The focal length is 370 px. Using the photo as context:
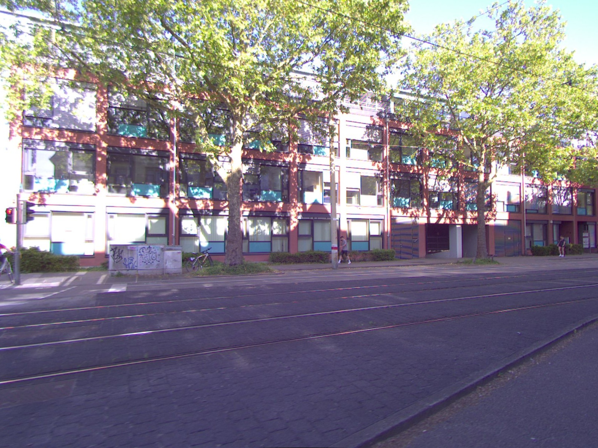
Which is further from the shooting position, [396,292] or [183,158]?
[183,158]

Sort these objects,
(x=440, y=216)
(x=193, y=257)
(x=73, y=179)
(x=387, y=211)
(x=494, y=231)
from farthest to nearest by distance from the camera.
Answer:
(x=494, y=231), (x=440, y=216), (x=387, y=211), (x=73, y=179), (x=193, y=257)

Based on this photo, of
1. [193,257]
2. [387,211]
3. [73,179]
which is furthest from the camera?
[387,211]

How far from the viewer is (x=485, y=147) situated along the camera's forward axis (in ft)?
92.1

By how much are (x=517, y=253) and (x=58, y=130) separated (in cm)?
3306

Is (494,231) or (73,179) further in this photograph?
(494,231)

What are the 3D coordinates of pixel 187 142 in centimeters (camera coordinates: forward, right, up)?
(2187, -659, 461)

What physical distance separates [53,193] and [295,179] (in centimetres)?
1371

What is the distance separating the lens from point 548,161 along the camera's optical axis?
82.0ft

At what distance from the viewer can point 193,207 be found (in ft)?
71.8

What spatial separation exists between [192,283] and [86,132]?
41.9 ft

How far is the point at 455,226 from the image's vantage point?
100 feet

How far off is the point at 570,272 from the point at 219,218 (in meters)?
17.8

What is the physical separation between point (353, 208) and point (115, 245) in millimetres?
15590

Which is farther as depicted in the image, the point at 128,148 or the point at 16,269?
the point at 128,148

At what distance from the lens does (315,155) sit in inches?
991

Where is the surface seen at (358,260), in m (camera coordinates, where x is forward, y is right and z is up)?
(23.45, 3.79, -2.22)

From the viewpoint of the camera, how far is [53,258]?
17.7 meters

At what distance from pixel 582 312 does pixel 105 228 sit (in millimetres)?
20886

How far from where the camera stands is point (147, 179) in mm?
25240

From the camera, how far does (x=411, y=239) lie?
2844 cm

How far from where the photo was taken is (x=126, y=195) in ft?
67.3

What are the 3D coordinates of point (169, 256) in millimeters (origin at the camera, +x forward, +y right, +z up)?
(17005, -5934, -1431)
